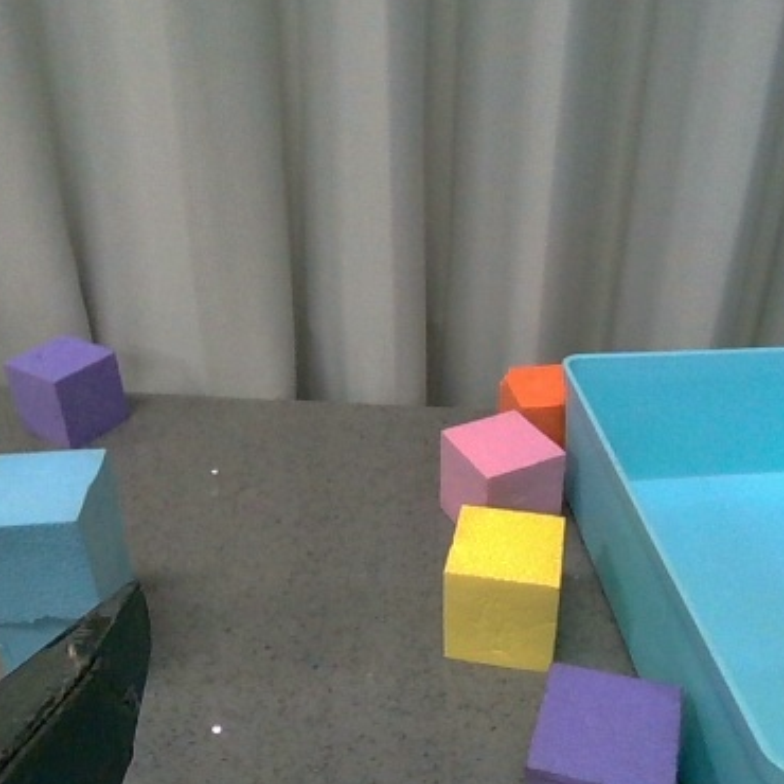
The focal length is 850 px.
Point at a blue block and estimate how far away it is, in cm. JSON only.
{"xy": [39, 532], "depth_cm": 38.4}
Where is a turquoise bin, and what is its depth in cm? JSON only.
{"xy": [751, 482], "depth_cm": 60.4}
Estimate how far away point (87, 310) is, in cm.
71.4
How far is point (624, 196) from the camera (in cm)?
67.8
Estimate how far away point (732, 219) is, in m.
0.619
